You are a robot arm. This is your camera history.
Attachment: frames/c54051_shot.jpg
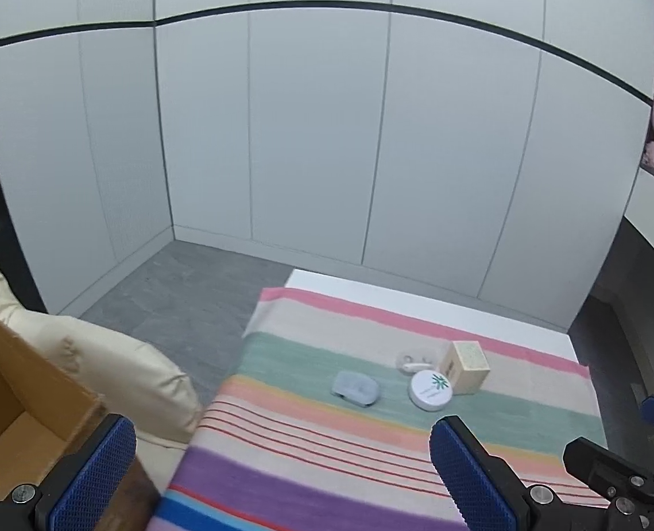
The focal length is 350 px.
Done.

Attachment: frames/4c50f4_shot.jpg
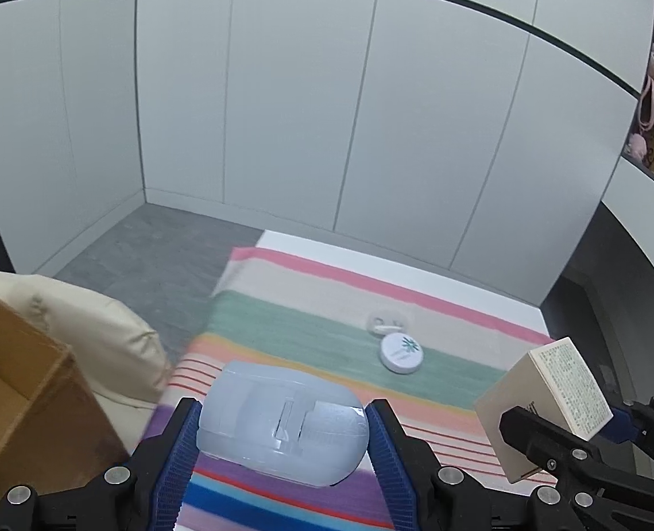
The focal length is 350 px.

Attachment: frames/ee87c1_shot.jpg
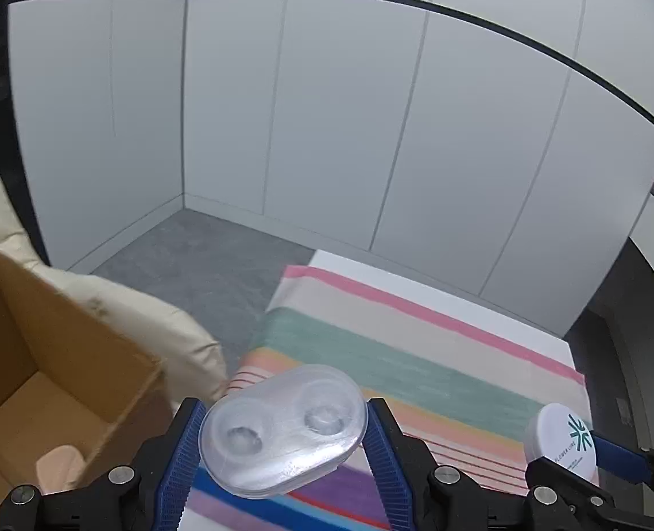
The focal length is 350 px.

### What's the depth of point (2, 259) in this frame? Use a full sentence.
The distance from the camera to point (2, 259) comes out to 228 millimetres.

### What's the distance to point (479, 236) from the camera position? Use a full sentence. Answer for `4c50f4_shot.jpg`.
Measured from the camera, point (479, 236) is 1191 millimetres away.

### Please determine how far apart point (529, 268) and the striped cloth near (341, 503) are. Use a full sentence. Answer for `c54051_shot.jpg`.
Taking depth into account, point (529, 268) and the striped cloth near (341, 503) are 1132 millimetres apart.

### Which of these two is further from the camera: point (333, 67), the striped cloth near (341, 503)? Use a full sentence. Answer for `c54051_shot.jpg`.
Comparing point (333, 67) with the striped cloth near (341, 503), the object at greater depth is point (333, 67).

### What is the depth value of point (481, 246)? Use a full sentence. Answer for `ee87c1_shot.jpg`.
The camera is separated from point (481, 246) by 1189 millimetres.

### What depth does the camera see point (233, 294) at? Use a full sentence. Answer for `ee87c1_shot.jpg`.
The distance from the camera to point (233, 294) comes out to 1163 millimetres.

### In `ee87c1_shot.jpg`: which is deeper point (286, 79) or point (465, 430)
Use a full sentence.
Depth comparison of point (286, 79) and point (465, 430): the farther is point (286, 79).

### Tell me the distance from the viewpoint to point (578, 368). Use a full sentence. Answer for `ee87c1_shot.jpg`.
The photo places point (578, 368) at a depth of 1204 millimetres.

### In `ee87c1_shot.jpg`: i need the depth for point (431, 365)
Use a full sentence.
Point (431, 365) sits 462 millimetres from the camera.

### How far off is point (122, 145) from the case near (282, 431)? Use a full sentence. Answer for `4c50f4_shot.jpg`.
The segment joining the case near (282, 431) and point (122, 145) has a length of 1484 millimetres.

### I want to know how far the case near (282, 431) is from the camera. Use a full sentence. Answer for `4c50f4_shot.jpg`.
The range from the camera to the case near (282, 431) is 101 millimetres.

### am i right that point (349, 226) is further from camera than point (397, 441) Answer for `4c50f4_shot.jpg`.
yes

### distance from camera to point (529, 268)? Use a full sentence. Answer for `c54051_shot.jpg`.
Measured from the camera, point (529, 268) is 1127 millimetres away.

